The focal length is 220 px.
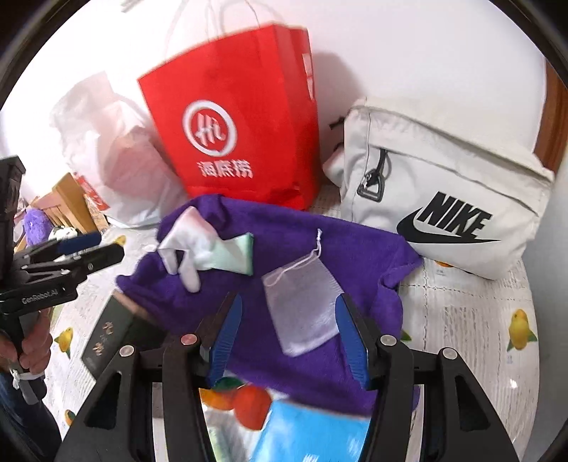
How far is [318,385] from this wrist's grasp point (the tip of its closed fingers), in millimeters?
112

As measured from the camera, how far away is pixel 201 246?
27.8 centimetres

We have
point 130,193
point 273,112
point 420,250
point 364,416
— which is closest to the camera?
point 364,416

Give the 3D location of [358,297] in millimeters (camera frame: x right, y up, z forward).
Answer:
(80, -64, 236)

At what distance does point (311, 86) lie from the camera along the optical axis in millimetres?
246

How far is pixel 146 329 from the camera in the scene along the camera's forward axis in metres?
0.20

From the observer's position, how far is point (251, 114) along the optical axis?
22.0 cm

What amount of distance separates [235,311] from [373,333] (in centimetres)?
6.4

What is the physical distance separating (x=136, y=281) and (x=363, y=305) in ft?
1.00

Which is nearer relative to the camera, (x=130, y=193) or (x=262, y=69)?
(x=262, y=69)

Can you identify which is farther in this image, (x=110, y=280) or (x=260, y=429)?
(x=110, y=280)

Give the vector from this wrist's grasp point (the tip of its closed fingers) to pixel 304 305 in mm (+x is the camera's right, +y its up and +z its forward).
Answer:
(16, -33, 106)

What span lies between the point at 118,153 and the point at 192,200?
168mm

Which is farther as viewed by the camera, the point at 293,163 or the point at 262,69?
the point at 293,163

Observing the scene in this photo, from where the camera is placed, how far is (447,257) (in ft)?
0.75

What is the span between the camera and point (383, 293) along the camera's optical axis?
21.0 centimetres

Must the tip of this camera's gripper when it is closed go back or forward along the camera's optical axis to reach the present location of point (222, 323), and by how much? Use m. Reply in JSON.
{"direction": "back", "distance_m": 0.045}

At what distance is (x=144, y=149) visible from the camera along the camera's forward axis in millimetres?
311

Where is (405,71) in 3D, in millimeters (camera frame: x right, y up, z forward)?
(179, 260, 222)

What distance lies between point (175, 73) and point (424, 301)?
422mm

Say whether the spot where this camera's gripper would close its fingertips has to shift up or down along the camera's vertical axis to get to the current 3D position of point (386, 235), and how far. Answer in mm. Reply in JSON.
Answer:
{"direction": "up", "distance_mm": 44}

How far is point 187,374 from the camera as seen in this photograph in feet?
0.18

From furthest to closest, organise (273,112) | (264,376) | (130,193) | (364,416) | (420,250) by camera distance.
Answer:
(130,193) → (420,250) → (273,112) → (264,376) → (364,416)

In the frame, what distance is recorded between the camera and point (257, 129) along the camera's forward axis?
0.23 metres

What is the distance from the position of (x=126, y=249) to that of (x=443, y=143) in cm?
54.5

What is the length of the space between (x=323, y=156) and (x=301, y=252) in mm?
180

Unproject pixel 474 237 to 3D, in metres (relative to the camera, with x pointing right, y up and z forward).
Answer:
(0.224, 0.006, 0.192)
